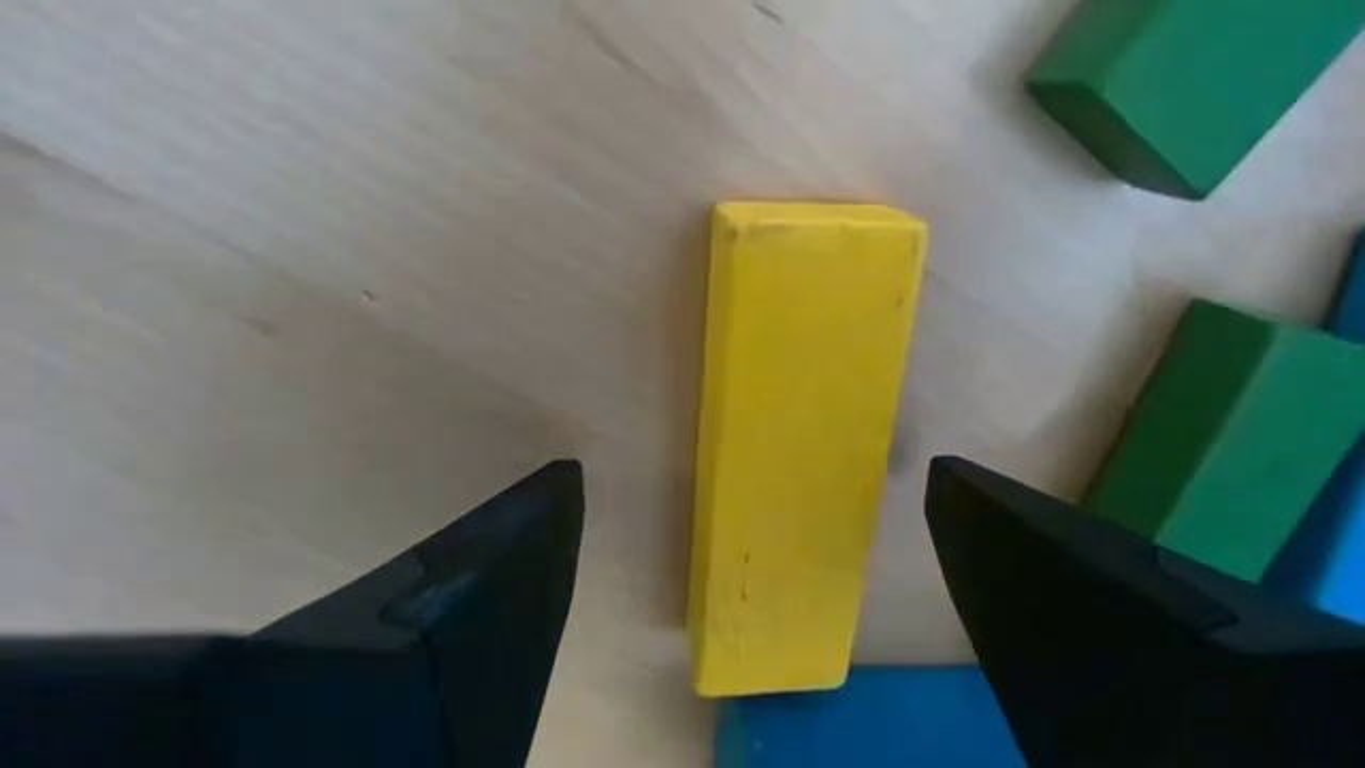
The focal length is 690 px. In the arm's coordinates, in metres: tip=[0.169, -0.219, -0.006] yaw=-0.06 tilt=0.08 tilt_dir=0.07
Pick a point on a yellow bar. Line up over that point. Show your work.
Yellow bar: pixel (798, 438)
Spot straight below the gripper: (746, 495)
Offset right in the image ≈ 0.005 m
Offset up in the image ≈ 0.015 m
Image right, in the arm's axes = (cos(yaw), sin(yaw)) = (cos(-0.06), sin(-0.06)) = (0.998, -0.060)
Image up, in the arm's axes = (-sin(yaw), cos(yaw)) = (0.060, 0.998)
Move = offset right × image right + offset up × image up = 0.005 × (0.998, -0.060) + 0.015 × (0.060, 0.998) = (0.006, 0.015) m
New position = tip + move = (0.169, -0.219) + (0.006, 0.015) = (0.175, -0.204) m
Distance to move = √(0.006² + 0.015²) = 0.016 m
Already lined up (within 0.02 m)? 0.016 < 0.02, so yes
